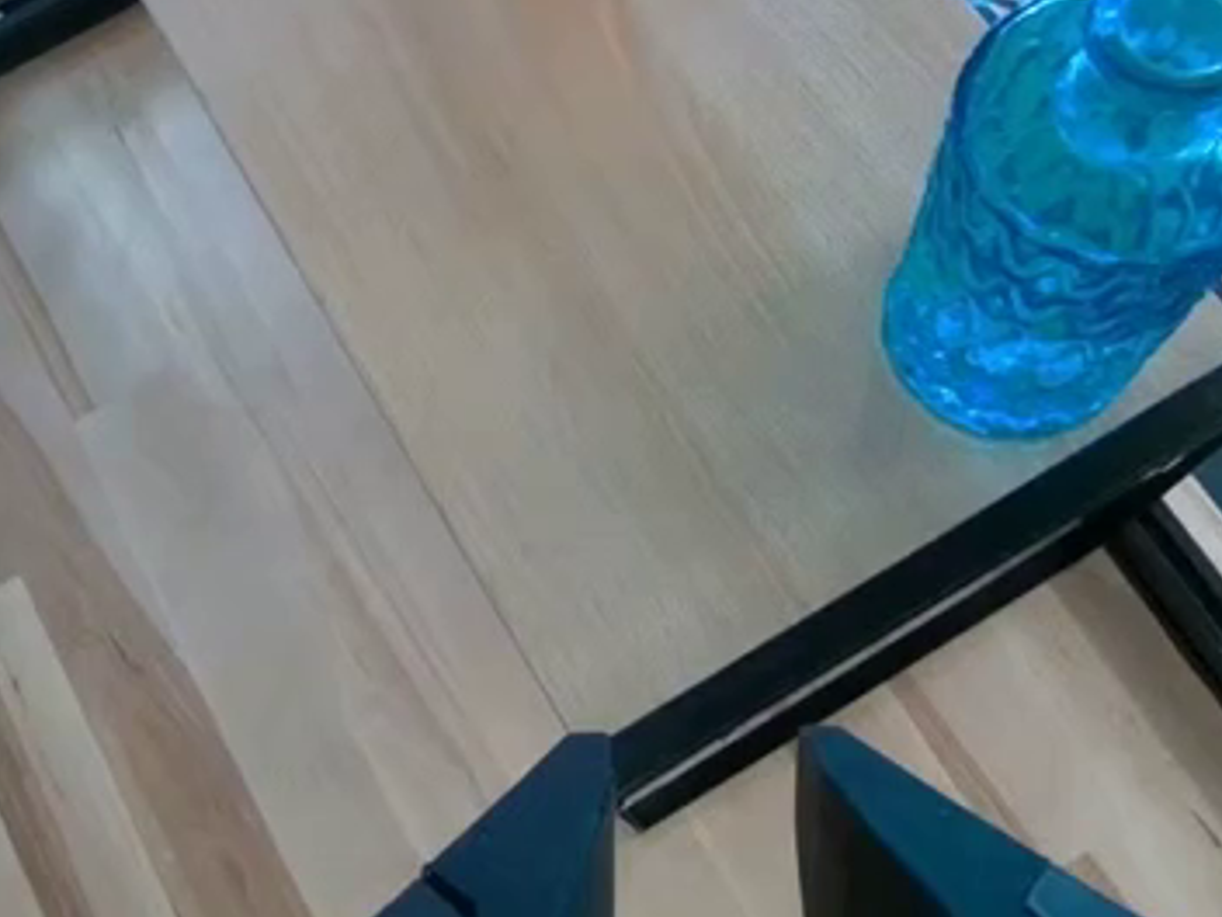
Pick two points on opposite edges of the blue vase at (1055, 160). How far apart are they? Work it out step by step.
True size ~ 6.0 cm
Opposite edges: (963, 78), (1202, 290)
Size in pixels = sqrt((1202 - 963)**2 + (290 - 78)**2) = 319 px
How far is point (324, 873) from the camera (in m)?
0.411
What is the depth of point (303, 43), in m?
0.325
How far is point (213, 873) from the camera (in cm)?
41.4
